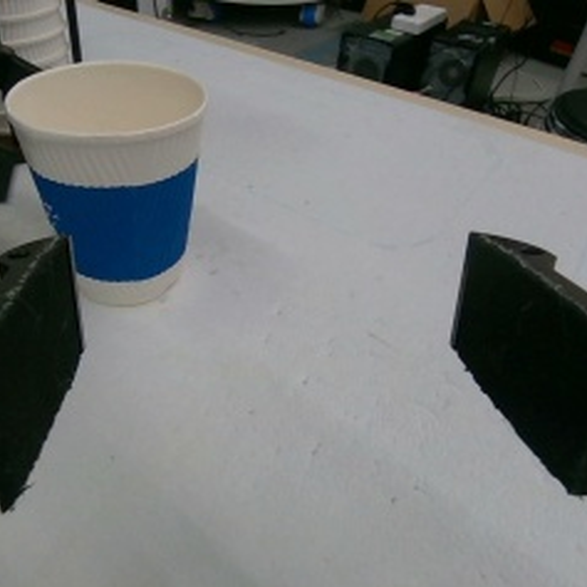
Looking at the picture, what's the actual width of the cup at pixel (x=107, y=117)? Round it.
About 0.06 metres across.
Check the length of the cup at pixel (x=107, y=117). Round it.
It comes to about 0.11 metres.
